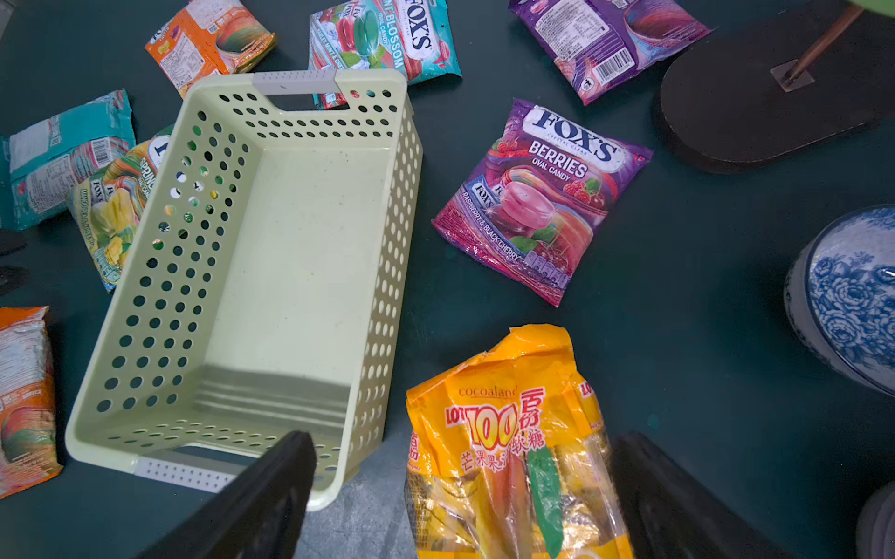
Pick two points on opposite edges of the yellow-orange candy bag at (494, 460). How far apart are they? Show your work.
Real size ≈ 13.9 cm
Endpoints: (407, 480), (605, 436)
Size in the image = sqrt((605 - 407)^2 + (480 - 436)^2) = 203 px
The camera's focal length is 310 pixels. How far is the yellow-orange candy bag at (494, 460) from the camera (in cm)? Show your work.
Distance from the camera = focal length * real size / size in the image = 310 * 13.9 / 203 = 21.2 cm
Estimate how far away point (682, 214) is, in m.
0.285
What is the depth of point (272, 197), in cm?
34.0
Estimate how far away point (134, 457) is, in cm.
20.9
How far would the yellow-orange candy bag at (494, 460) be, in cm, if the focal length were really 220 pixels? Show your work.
Distance from the camera = focal length * real size / size in the image = 220 * 13.9 / 203 = 15.1 cm
